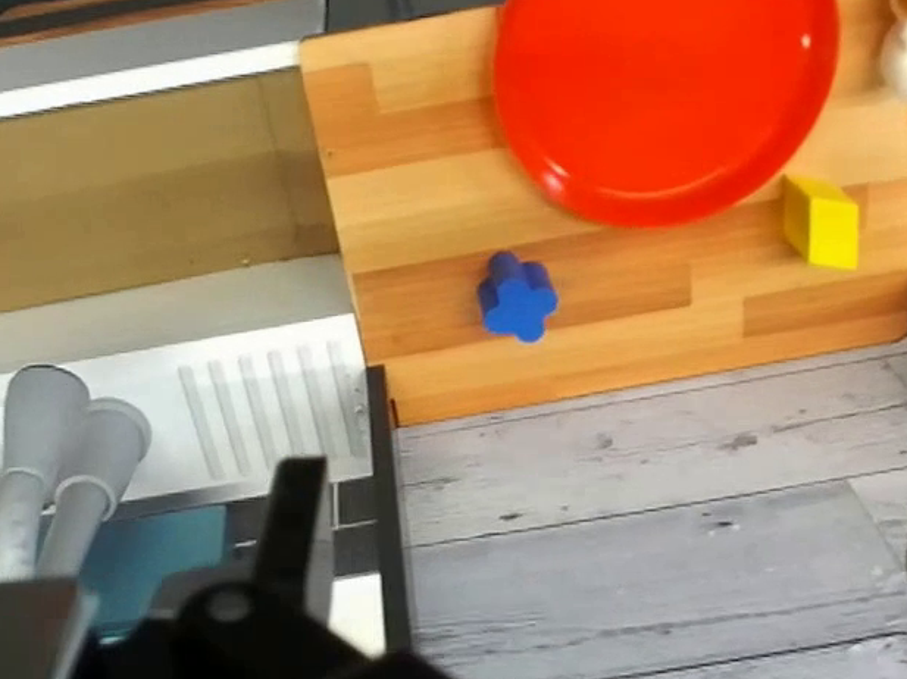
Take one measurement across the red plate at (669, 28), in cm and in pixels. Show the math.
Real size ≈ 17.7 cm
Edge pixels: (496, 51), (835, 51)
Size in pixels = 835 − 496 = 339 px
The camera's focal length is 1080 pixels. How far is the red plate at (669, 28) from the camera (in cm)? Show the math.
Depth = focal length × real size / size in pixels = 1080 × 17.7 / 339 = 56.4 cm
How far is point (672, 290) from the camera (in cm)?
63.6
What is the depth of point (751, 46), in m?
0.56
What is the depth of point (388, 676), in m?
0.09
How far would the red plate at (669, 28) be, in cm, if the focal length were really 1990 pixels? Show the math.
Depth = focal length × real size / size in pixels = 1990 × 17.7 / 339 = 103.9 cm
